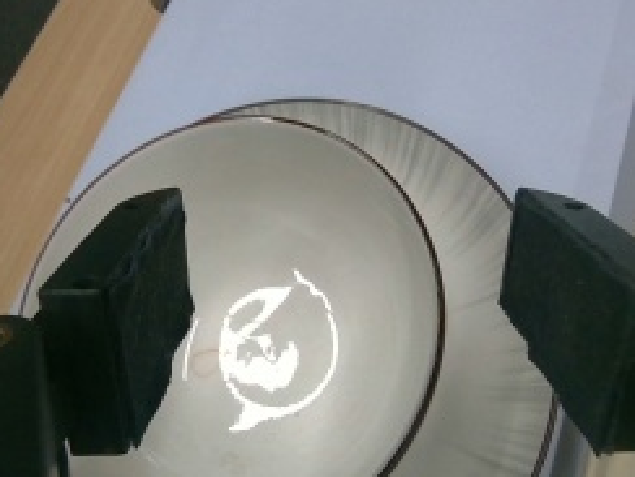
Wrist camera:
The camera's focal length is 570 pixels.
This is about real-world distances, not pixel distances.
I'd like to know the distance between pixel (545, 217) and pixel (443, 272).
107 millimetres

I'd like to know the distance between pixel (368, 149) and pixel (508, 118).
62 millimetres

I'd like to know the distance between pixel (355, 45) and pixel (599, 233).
193 millimetres

